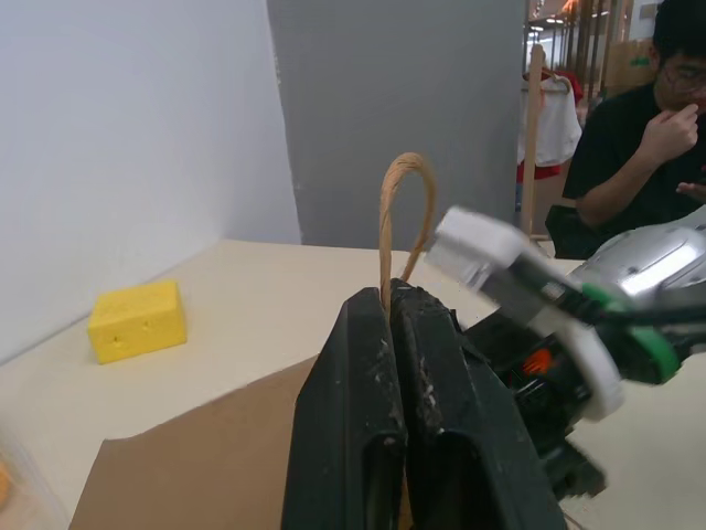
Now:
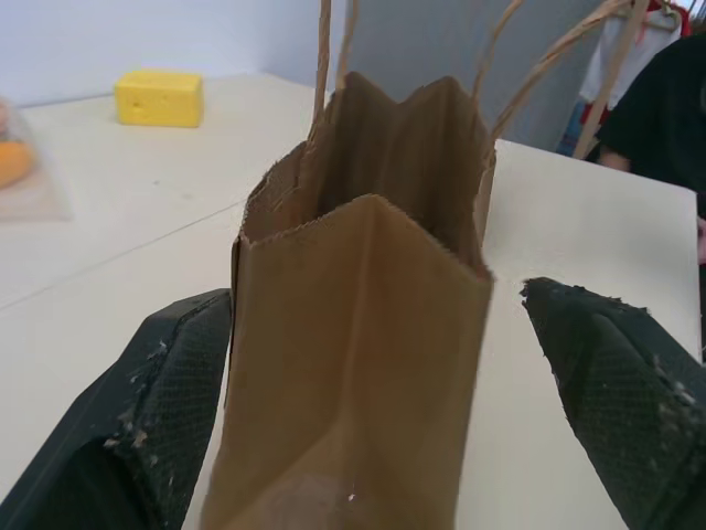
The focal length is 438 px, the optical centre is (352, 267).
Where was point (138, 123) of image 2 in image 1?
[120, 358]
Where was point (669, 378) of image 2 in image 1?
on the gripper
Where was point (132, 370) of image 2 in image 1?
on the gripper
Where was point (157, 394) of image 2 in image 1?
on the gripper
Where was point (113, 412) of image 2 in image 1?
on the gripper
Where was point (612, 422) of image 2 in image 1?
on the gripper
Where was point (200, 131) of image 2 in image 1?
[191, 347]
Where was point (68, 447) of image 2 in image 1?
on the gripper
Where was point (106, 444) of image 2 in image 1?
on the gripper
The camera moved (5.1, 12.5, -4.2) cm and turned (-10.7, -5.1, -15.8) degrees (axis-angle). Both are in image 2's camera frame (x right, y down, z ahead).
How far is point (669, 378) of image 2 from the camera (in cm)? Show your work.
Same point in image 1: it moves with the camera, so can't triangulate
Estimated depth ≈ 6.1 cm
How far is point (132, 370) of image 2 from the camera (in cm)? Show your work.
Same point in image 1: it moves with the camera, so can't triangulate
Estimated depth ≈ 6.4 cm
